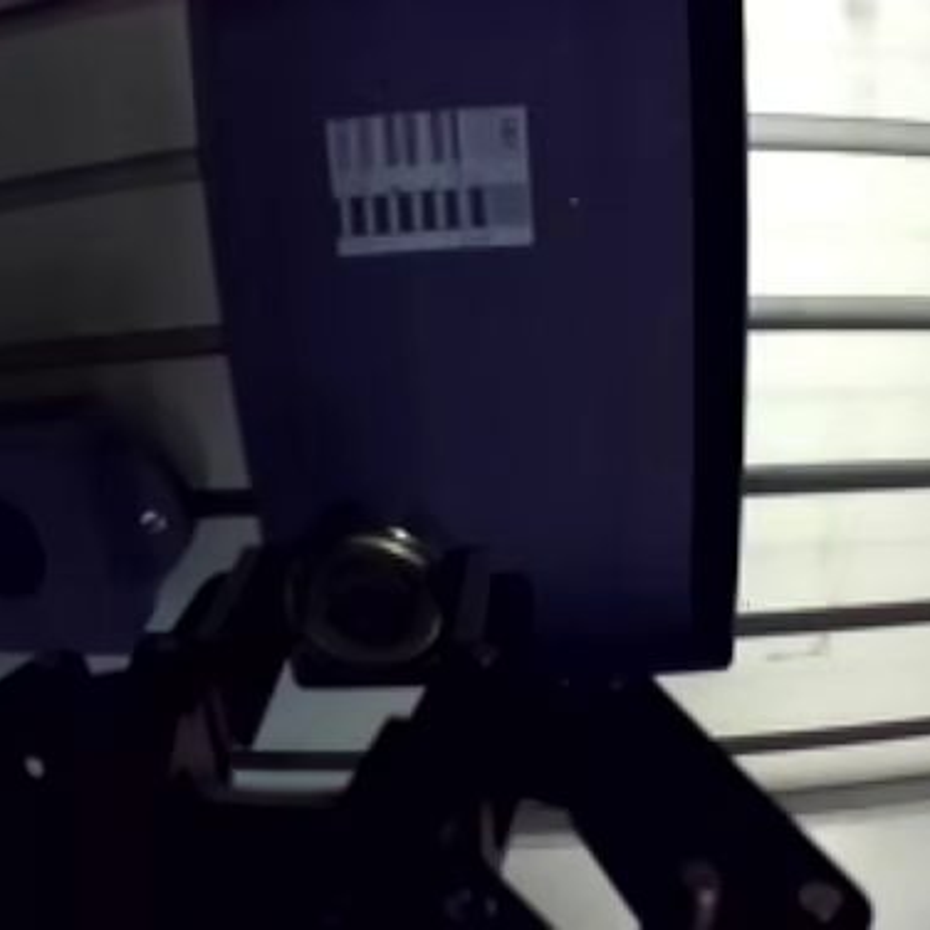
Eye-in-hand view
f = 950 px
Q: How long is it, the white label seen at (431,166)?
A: About 1.9 inches, I think.
